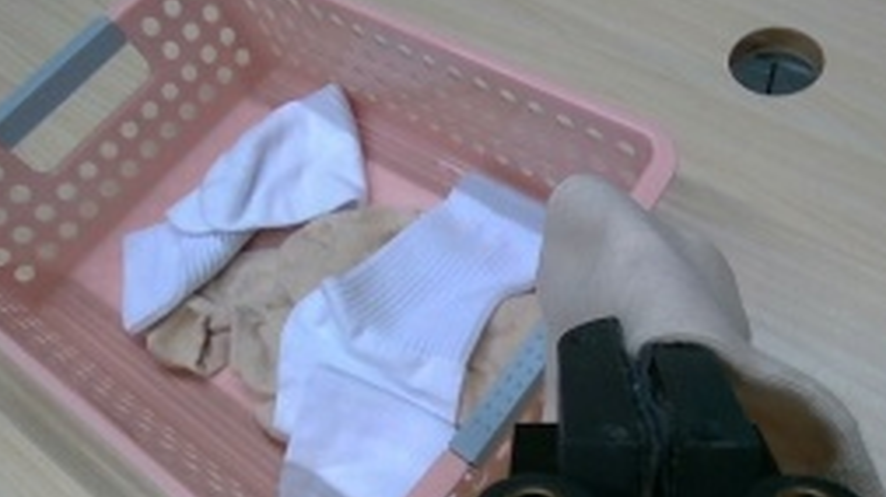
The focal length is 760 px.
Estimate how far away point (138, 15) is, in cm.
37.8
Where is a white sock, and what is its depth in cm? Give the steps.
Location: (383, 330)
Endpoints: (296, 305), (460, 391)
Size in pixels = sqrt((460 - 296)^2 + (391 - 305)^2) = 185 px
Physical size ≈ 8.6 cm
Depth = focal length * physical size / size in pixels = 760 * 8.6 / 185 = 35.3 cm
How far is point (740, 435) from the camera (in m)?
0.078
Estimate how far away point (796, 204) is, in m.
0.365
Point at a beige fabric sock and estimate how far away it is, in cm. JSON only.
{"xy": [635, 271], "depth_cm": 13.0}
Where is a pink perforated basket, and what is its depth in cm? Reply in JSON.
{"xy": [229, 36], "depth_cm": 42.1}
